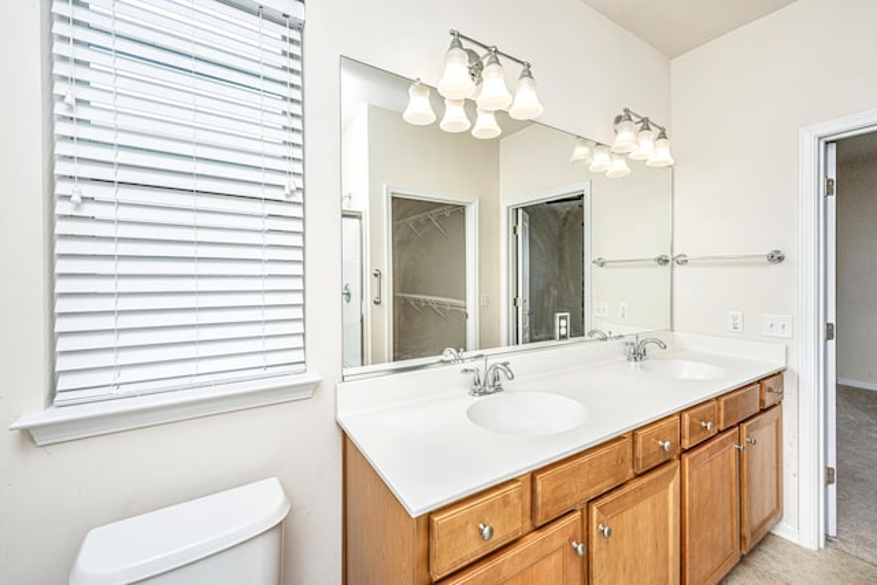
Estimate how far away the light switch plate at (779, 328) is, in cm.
191.5
